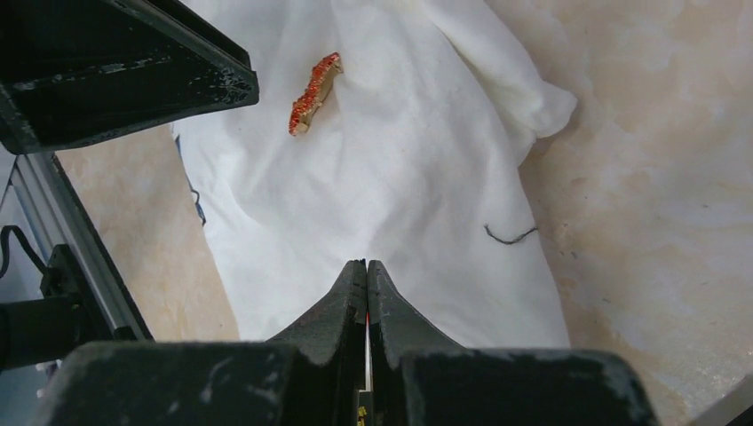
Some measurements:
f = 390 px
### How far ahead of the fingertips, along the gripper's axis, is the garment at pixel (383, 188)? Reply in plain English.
The approach-axis offset between the TCP and the garment is 3.0 cm.

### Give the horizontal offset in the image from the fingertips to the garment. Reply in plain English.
The horizontal offset in the image from the tool tip to the garment is 0.7 cm right.

